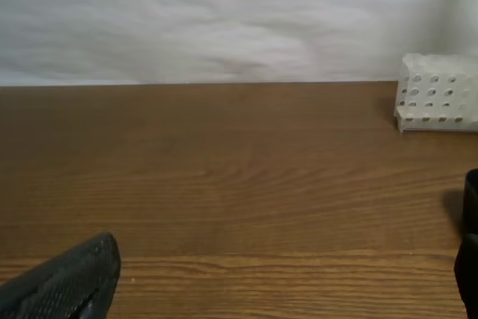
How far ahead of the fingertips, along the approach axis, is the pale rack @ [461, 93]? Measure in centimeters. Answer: 35.9 centimeters
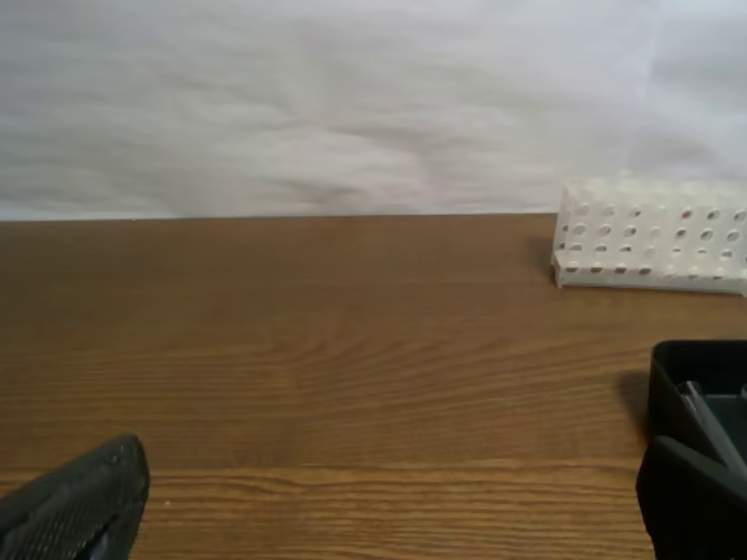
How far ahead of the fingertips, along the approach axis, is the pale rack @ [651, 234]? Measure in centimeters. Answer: 35.9 centimeters
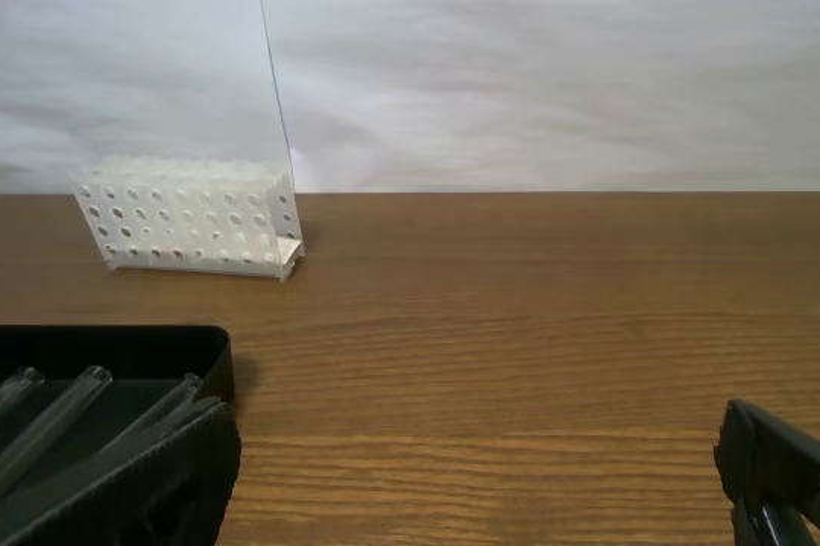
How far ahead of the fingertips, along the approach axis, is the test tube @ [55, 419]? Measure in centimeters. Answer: 12.4 centimeters
